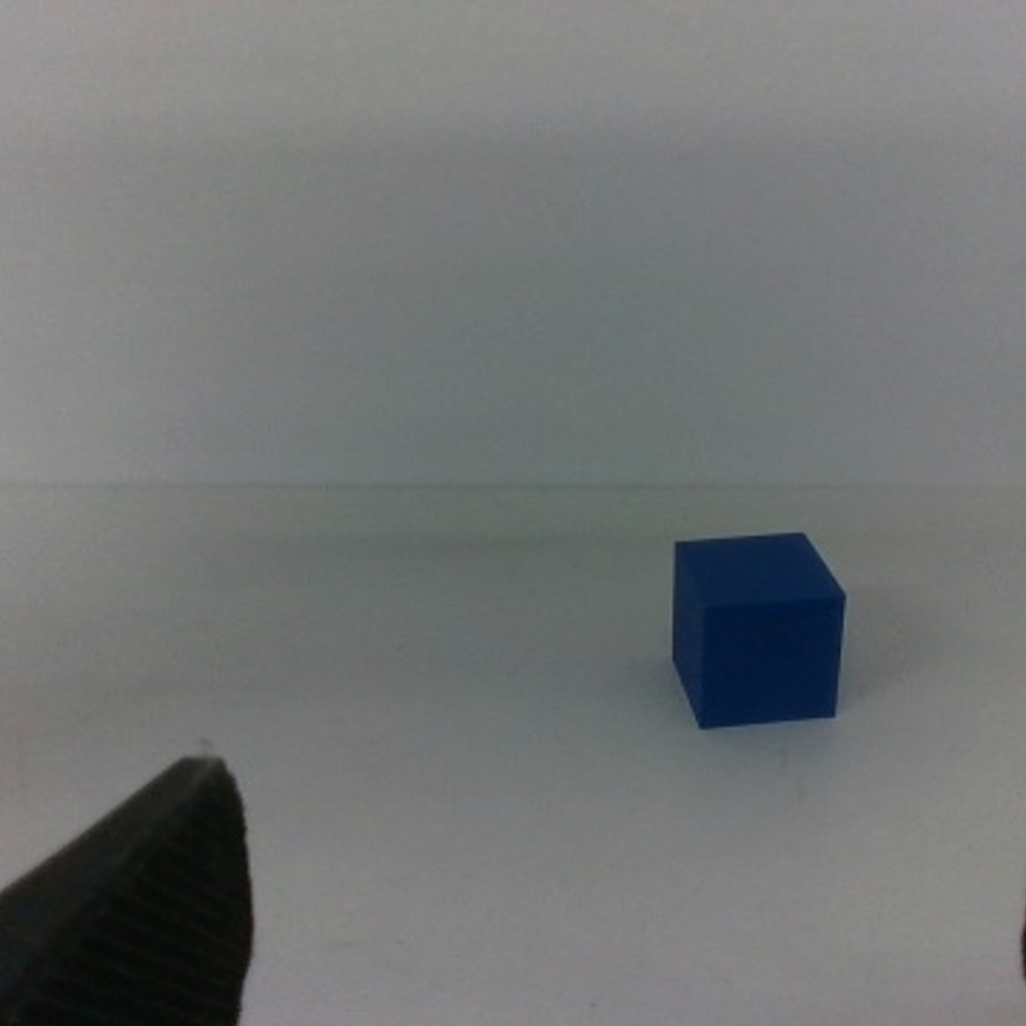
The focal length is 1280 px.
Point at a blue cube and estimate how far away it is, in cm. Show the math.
Position in the image: (759, 597)
Edge pixels: (752, 536), (766, 721)
Span in the image = √((766 − 752)² + (721 − 536)²) = 186 px
True span ≈ 6.8 cm
Distance = focal length × true span ÷ span in the image = 1280 × 6.8 ÷ 186 = 46.8 cm
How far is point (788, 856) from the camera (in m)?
0.399
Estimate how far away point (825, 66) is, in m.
0.562
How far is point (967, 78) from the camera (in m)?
0.563
